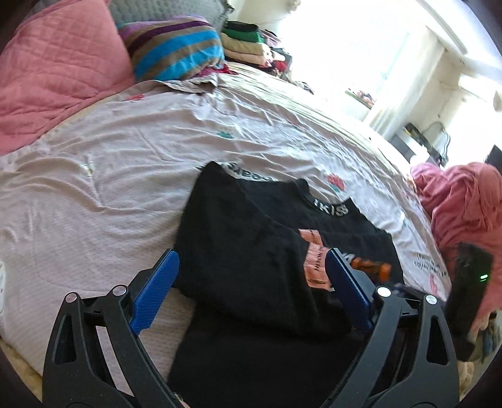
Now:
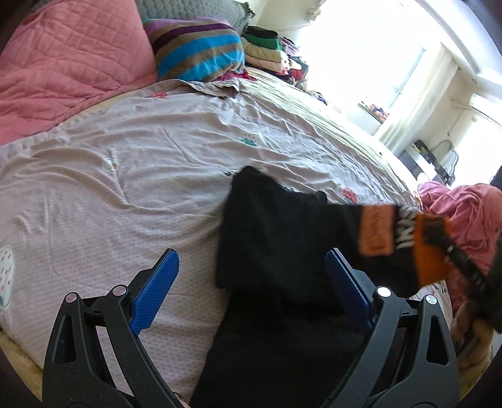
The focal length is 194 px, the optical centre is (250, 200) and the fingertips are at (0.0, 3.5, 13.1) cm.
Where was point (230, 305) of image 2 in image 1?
[202, 300]
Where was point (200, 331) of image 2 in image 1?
[171, 328]
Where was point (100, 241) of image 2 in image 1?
[77, 244]
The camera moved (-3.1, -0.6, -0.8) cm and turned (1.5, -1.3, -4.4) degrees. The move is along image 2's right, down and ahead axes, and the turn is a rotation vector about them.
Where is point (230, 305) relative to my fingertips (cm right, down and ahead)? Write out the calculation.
Match in image 1: (202, 300)
Lens distortion: too large to triangulate
Depth by eye ≈ 16.6 cm
Right of the camera ≈ -2.0 cm
Down from the camera ≈ 10.1 cm
Offset = (right, down, depth) - fingertips = (-2.0, 10.1, 16.6) - (0.0, 3.5, 13.1) = (-2.0, 6.6, 3.5) cm
Would the fingertips close on that exact spot? no
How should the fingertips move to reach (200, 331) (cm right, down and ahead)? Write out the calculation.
Match in image 1: (171, 328)
Lens distortion: too large to triangulate
Depth by eye ≈ 14.0 cm
Right of the camera ≈ -4.5 cm
Down from the camera ≈ 11.8 cm
Offset = (right, down, depth) - fingertips = (-4.5, 11.8, 14.0) - (0.0, 3.5, 13.1) = (-4.5, 8.3, 0.9) cm
Would the fingertips close on that exact spot? no
